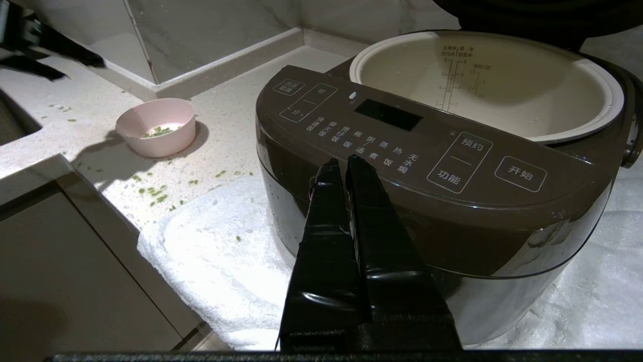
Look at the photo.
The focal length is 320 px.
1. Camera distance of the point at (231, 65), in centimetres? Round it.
The depth is 68 cm.
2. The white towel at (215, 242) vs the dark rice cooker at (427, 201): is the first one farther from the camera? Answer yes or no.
yes
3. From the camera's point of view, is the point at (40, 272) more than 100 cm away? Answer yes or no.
no
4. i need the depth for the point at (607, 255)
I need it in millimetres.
The camera is 337 mm from the point at (607, 255).
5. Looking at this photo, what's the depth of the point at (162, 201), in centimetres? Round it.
Somewhere near 43 cm.
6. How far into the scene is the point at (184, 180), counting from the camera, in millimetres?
The camera is 461 mm from the point at (184, 180).
